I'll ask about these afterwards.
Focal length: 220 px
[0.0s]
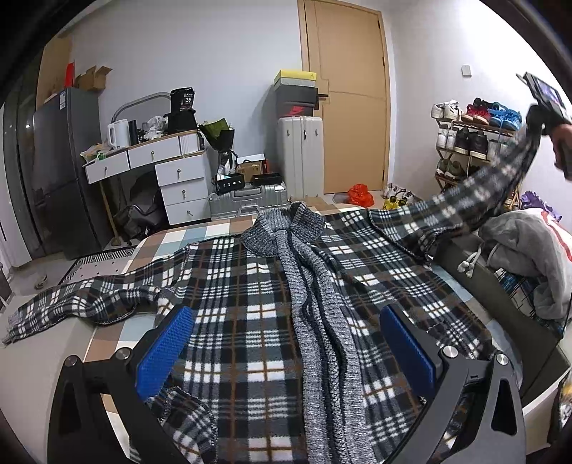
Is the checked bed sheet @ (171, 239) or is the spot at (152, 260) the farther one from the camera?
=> The checked bed sheet @ (171, 239).
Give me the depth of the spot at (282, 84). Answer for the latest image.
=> Around 116.2 centimetres.
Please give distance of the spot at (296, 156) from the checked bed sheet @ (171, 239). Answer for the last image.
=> Around 106.8 centimetres.
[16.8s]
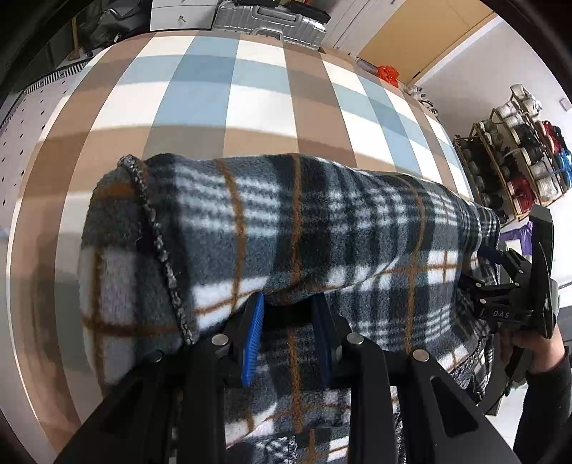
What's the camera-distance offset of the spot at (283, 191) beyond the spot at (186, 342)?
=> Around 2.9 centimetres.
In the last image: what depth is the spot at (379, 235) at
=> Around 12.3 centimetres.
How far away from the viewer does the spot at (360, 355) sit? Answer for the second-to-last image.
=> Around 21.8 centimetres.
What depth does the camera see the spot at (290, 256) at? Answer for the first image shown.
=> Around 37.8 centimetres.
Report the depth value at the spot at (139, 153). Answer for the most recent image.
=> Around 14.0 centimetres.
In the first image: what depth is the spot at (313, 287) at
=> Around 32.2 centimetres.
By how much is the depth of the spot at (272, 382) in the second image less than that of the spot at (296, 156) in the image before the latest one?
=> 123.9 centimetres.
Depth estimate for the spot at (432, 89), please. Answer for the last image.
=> Around 120.5 centimetres.
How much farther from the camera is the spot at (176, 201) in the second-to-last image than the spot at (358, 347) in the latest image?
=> 126.7 centimetres.
